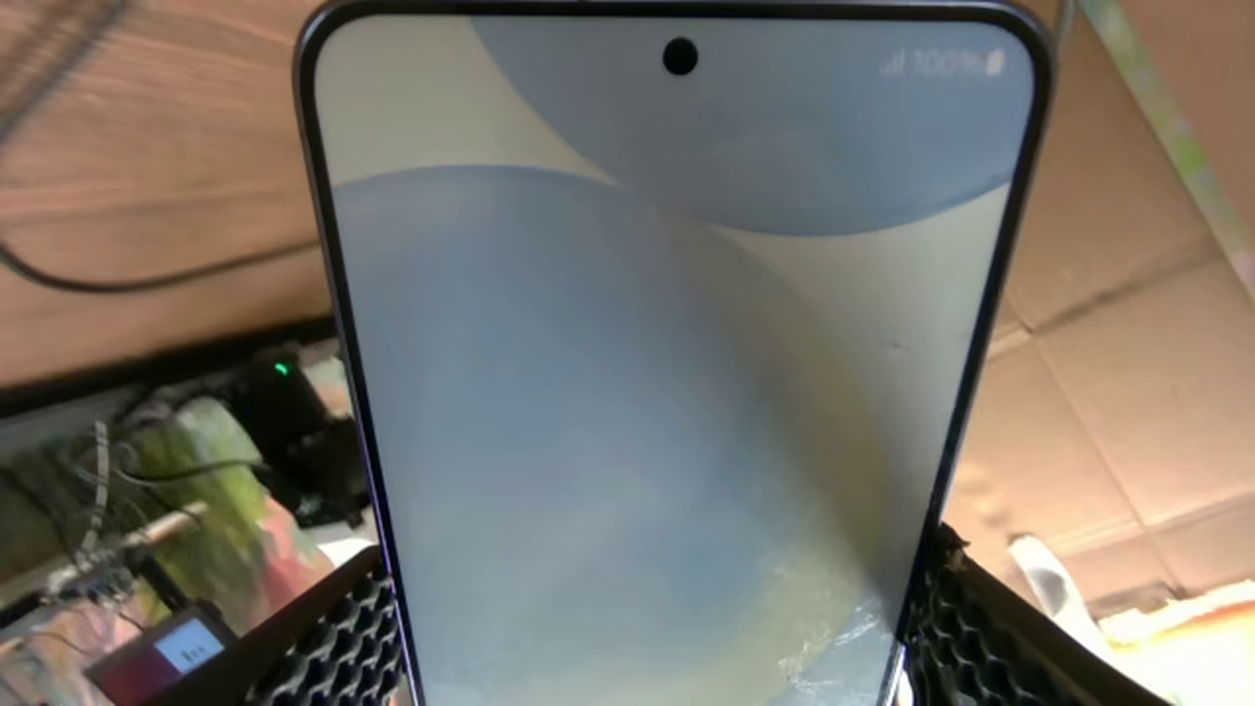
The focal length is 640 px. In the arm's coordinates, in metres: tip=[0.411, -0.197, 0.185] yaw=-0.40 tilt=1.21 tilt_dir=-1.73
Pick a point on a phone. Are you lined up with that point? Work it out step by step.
Phone: at (673, 202)
Spot straight below the gripper: (622, 579)
Error right in the image ≈ 0.031 m
Error up in the image ≈ 0.026 m
Image right, in the arm's axes = (cos(yaw), sin(yaw)) = (cos(-0.40), sin(-0.40)) = (0.921, -0.389)
Image up, in the arm's axes = (-sin(yaw), cos(yaw)) = (0.389, 0.921)
Move = error right × image right + error up × image up = 0.031 × (0.921, -0.389) + 0.026 × (0.389, 0.921) = (0.039, 0.012) m
Target = tip + move = (0.411, -0.197) + (0.039, 0.012) = (0.450, -0.185) m
Length of the move = √(0.039² + 0.012²) = 0.041 m
Lined up (within 0.02 m)? 0.041 ≥ 0.02, so no
